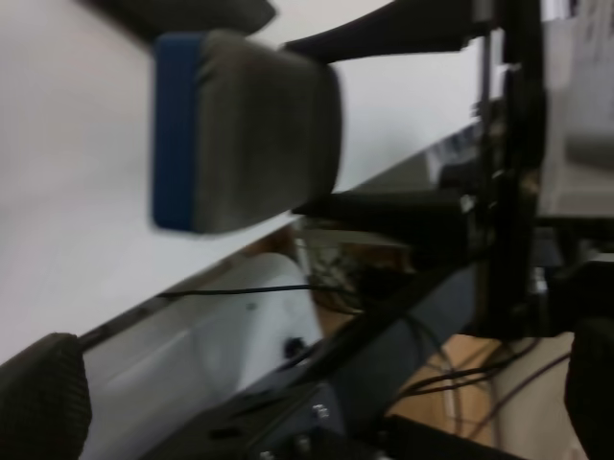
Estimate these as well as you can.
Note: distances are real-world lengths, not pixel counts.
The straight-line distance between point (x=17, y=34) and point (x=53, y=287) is 14 cm.
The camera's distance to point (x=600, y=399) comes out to 11 cm.
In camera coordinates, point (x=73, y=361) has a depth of 11 cm.
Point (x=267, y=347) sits 67 cm from the camera.
